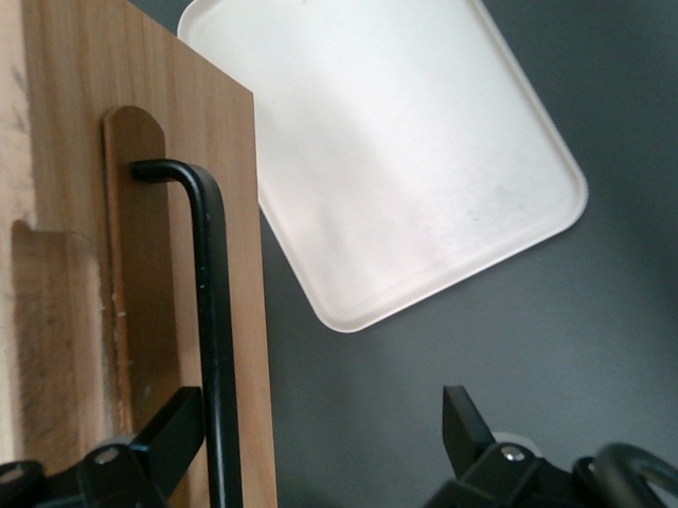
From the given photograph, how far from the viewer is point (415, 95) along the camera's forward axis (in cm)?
38.1

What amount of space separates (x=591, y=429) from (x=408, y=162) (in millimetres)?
293

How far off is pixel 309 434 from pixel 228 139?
34.1 centimetres

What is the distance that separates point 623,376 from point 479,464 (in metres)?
0.339

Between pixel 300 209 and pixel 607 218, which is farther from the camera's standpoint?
pixel 300 209

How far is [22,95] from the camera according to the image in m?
0.116

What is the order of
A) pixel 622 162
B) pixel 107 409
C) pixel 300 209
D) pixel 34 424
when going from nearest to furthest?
1. pixel 34 424
2. pixel 107 409
3. pixel 622 162
4. pixel 300 209

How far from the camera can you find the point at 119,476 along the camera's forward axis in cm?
8.9

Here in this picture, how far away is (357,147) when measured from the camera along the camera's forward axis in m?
0.399

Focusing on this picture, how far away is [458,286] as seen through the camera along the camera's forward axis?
1.261 ft

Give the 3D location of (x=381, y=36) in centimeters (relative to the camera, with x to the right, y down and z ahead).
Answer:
(3.6, -20.7, 38.5)

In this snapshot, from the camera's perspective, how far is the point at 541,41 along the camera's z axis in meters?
0.348

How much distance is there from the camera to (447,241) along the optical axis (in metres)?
0.383

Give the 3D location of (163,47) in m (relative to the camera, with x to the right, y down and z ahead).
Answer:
(-0.078, -0.090, 0.174)

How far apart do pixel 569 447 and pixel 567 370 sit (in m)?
0.071

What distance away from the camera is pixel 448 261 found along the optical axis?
1.259ft

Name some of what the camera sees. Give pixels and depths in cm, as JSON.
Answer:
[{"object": "cream tray", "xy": [392, 159], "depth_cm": 39.1}, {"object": "handle", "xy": [210, 319], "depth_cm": 14.0}]

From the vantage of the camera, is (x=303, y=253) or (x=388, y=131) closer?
(x=388, y=131)
